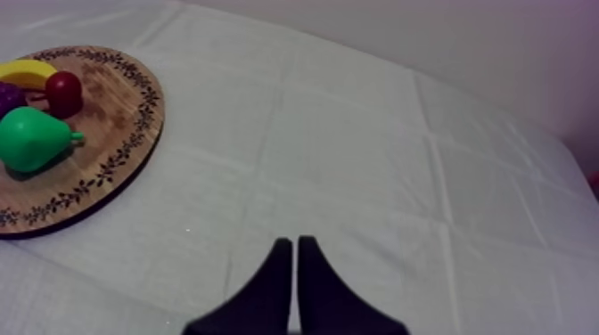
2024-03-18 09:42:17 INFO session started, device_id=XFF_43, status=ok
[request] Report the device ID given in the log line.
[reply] XFF_43
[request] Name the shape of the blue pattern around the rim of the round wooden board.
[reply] The rim pattern is dark brown leaves, not blue.
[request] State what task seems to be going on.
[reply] Possibly picking or placing toy fruit
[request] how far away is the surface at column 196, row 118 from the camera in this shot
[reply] 38.0 centimeters
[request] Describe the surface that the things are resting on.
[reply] They are on a flat surface covered with a creased, whitish cloth.
